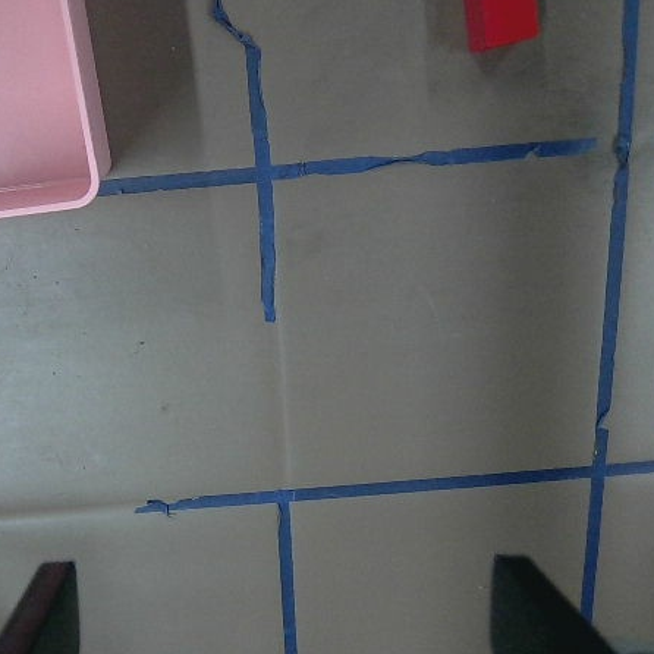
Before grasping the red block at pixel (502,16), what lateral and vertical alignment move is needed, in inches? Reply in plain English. 5.8 in to the right and 8.4 in up, then it's aligned.
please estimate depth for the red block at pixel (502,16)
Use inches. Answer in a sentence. Its depth is about 15.7 in.
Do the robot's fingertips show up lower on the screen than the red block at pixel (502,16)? Yes.
